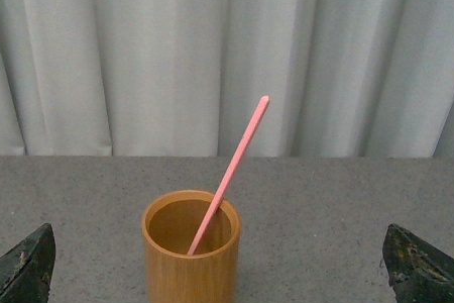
<question>is the gripper right of the salmon-pink chopstick</question>
<answer>No.</answer>
<question>Would a 0.09 m advance of the TCP along its approach vector fall short of the cup?</question>
<answer>Yes.</answer>
<question>Tell me how much farther the gripper must advance to line up with the salmon-pink chopstick. (Unit: m) Answer in a sentence.</question>
<answer>The fingertips would come level with the salmon-pink chopstick after a forward move of 0.222 m.</answer>
